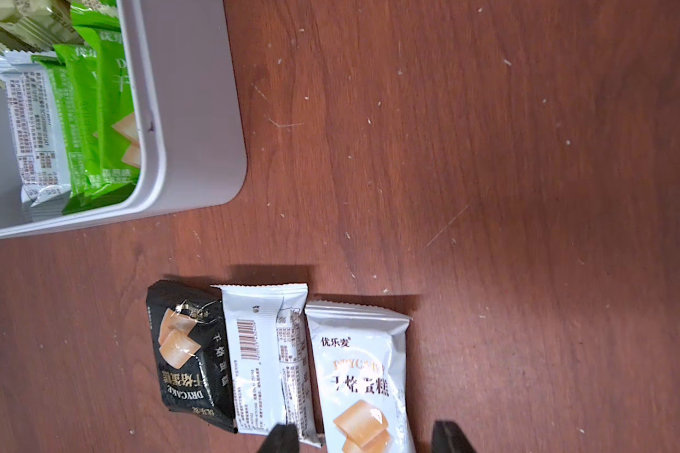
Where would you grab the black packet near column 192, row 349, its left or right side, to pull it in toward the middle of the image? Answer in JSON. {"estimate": "right"}
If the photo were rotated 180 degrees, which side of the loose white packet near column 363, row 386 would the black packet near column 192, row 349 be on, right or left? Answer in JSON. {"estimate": "right"}
